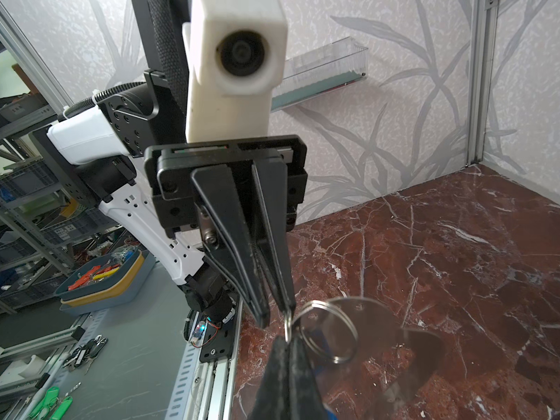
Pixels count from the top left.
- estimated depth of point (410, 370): 35 centimeters
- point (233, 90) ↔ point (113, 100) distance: 19 centimeters
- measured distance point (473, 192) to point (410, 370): 45 centimeters
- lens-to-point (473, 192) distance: 58 centimeters
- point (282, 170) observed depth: 14 centimeters
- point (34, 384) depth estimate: 59 centimeters
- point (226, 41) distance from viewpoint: 9 centimeters
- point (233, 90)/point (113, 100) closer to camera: point (233, 90)
